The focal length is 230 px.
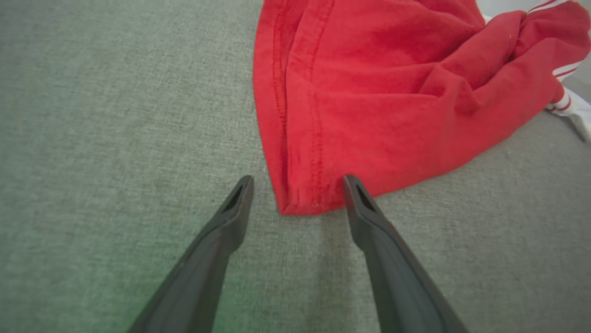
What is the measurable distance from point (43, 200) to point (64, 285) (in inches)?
1.35

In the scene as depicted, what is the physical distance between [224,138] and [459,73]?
0.548 feet

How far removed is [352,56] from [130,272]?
17.0 cm

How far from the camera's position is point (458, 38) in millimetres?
176

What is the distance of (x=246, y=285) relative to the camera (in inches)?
3.44

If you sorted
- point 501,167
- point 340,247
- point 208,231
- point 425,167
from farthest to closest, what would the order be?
1. point 501,167
2. point 425,167
3. point 340,247
4. point 208,231

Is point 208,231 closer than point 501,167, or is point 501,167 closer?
point 208,231

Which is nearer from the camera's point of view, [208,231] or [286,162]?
[208,231]

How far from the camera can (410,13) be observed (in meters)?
0.16

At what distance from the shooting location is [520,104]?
157 millimetres

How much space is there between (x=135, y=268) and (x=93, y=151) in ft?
0.18

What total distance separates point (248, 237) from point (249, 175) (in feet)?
0.09

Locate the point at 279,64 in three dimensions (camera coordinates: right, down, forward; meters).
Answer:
(-0.008, -0.058, 0.137)

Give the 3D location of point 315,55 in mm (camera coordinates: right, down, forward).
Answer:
(15, -68, 147)

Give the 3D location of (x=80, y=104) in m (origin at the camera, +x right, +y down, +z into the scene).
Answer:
(-0.101, -0.027, 0.103)

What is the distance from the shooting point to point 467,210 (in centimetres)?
12.4

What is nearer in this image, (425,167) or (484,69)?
(425,167)

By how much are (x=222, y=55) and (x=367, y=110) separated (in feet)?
0.31

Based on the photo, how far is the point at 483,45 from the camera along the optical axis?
0.17 m

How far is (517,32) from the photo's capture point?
20.0cm

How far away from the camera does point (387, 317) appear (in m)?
0.06

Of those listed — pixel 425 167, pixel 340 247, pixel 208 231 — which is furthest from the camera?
pixel 425 167

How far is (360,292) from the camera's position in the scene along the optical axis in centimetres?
9.5
